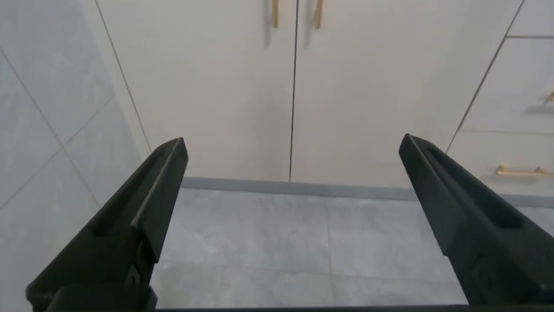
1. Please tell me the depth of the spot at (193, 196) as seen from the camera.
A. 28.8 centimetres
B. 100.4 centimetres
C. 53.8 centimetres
B. 100.4 centimetres
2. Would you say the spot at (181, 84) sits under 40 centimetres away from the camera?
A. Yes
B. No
B. No
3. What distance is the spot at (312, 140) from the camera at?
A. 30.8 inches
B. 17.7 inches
A. 30.8 inches
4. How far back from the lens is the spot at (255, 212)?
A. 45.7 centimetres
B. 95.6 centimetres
B. 95.6 centimetres
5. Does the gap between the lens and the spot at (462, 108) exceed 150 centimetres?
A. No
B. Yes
A. No
